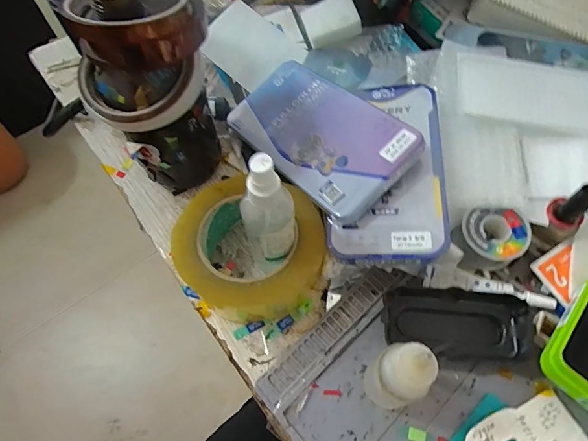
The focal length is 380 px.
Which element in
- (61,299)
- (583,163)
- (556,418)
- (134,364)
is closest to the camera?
(556,418)

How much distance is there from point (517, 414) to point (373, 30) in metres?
0.392

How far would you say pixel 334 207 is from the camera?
306 mm

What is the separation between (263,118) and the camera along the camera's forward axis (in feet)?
1.238

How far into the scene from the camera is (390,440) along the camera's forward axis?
10.86 inches

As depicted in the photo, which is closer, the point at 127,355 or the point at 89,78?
the point at 89,78

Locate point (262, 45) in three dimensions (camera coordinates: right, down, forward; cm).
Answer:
(-3.5, -19.7, 43.1)

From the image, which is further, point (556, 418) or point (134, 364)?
point (134, 364)

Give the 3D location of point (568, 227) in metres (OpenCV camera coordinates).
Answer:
(0.232, 0.006, 0.316)

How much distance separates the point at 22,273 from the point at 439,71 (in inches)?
47.05

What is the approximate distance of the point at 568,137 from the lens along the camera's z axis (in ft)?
1.118

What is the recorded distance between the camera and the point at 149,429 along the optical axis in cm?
93.7

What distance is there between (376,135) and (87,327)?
1.020 metres

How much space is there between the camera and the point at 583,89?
0.355 metres

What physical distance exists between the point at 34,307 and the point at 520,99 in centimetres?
124.3

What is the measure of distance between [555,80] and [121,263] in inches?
43.78

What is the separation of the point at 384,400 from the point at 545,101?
0.306m

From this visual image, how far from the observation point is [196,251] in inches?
12.08

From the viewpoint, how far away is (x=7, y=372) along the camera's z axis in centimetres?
99.3

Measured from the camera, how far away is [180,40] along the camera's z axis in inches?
11.18

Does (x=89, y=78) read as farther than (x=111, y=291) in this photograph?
No

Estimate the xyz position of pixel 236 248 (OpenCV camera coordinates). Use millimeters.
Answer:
(-54, 26, 360)

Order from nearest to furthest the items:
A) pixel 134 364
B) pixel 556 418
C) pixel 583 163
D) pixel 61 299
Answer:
pixel 556 418 → pixel 583 163 → pixel 134 364 → pixel 61 299
